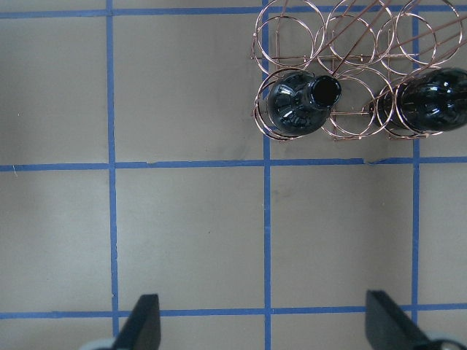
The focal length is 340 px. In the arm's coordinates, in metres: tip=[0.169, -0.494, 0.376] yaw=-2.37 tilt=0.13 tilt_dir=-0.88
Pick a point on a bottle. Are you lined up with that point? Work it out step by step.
Bottle: at (310, 90)
Spot straight below the gripper: (241, 216)
Offset right in the image ≈ 0.054 m
Offset up in the image ≈ 0.129 m
Image right, in the arm's axes = (cos(yaw), sin(yaw)) = (cos(-2.37), sin(-2.37)) = (-0.717, -0.697)
Image up, in the arm's axes = (-sin(yaw), cos(yaw)) = (0.697, -0.717)
Move = offset right × image right + offset up × image up = 0.054 × (-0.717, -0.697) + 0.129 × (0.697, -0.717) = (0.051, -0.130) m
Goal = tip + move = (0.169, -0.494) + (0.051, -0.130) = (0.220, -0.624) m
Length of the move = √(0.051² + (-0.130)²) = 0.140 m
Lined up (within 0.02 m)? 0.140 ≥ 0.02, so no
